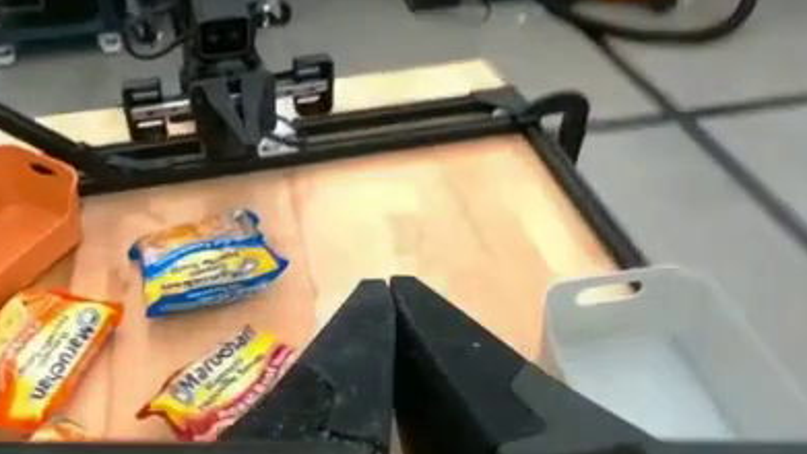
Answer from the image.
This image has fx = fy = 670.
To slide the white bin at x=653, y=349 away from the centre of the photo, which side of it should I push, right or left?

Left

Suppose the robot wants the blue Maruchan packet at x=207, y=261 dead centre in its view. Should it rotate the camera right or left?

Left

